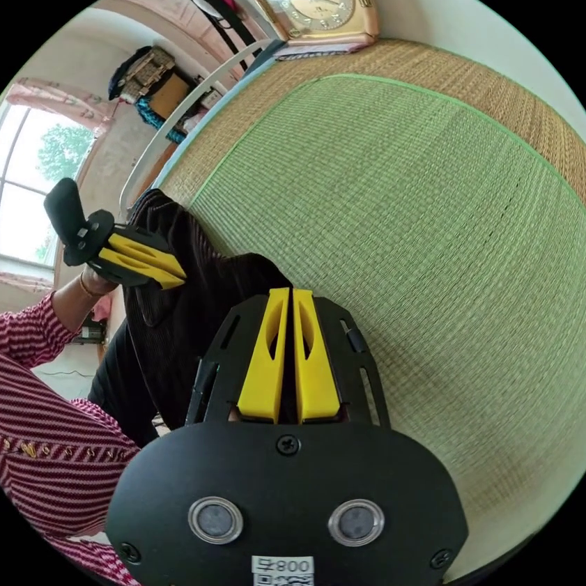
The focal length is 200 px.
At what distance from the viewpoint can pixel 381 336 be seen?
0.707 ft

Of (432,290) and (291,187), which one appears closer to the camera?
(432,290)

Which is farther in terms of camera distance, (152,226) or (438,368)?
(152,226)

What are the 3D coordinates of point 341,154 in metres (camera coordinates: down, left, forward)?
(-0.228, -0.081, 0.273)

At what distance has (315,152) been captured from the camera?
296 mm

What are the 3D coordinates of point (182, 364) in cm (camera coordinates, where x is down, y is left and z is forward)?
(13.8, 21.2, 33.0)

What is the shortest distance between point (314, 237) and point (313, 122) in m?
0.267

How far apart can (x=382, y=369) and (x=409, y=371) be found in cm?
3.2

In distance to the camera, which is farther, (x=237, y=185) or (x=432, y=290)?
(x=237, y=185)

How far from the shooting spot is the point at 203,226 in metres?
0.409

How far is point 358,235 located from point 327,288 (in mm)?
83

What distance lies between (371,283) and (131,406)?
70.0 centimetres

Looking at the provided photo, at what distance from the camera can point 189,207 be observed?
1.507ft

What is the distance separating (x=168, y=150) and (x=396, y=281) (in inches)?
141.25

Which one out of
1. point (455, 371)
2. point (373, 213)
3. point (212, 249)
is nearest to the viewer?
point (455, 371)

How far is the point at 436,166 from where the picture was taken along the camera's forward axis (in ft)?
0.658

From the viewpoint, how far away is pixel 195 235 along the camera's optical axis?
360mm

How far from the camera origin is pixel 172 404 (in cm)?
32.5

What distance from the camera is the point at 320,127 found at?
0.301m

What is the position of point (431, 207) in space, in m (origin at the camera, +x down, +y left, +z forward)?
(-0.110, -0.179, 0.203)

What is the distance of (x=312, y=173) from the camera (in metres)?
0.294

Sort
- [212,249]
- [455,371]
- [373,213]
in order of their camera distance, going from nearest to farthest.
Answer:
[455,371]
[373,213]
[212,249]

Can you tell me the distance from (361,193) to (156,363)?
1.637 ft
